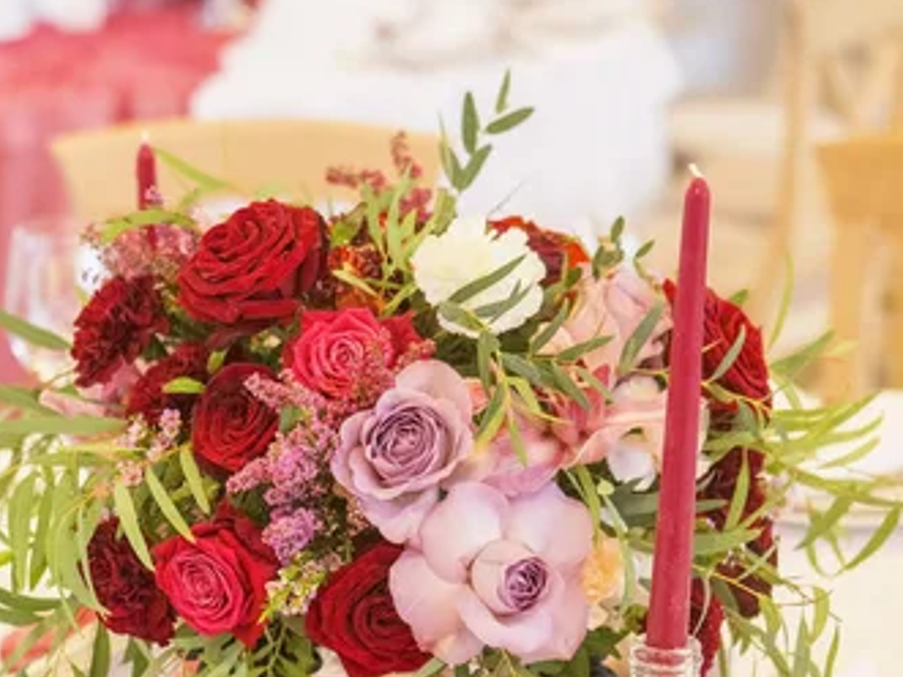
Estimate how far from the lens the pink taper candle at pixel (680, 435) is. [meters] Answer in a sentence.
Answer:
The camera is 1.66 meters from the pink taper candle at pixel (680, 435).
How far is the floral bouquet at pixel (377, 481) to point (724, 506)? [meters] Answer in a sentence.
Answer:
It's about 0.20 meters.
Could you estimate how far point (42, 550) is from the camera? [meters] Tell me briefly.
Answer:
Estimated at 1.84 meters.
